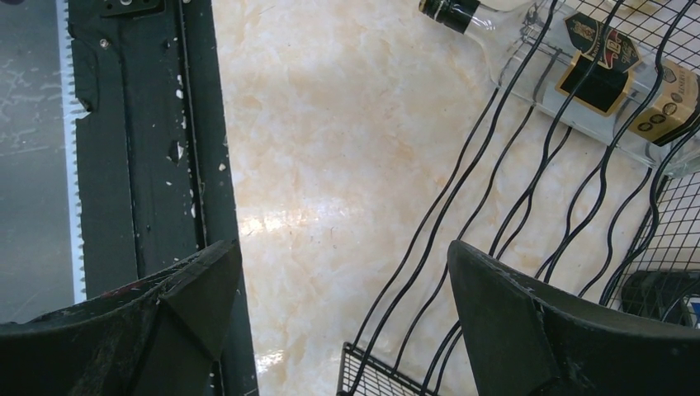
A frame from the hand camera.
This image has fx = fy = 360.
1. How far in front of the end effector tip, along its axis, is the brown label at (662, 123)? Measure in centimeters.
~14.9 cm
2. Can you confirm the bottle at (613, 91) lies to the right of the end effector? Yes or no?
Yes
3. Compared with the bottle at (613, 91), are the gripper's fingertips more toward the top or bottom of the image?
Bottom
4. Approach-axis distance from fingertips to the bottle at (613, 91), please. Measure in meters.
~0.168 m
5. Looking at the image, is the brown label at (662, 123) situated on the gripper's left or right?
Right
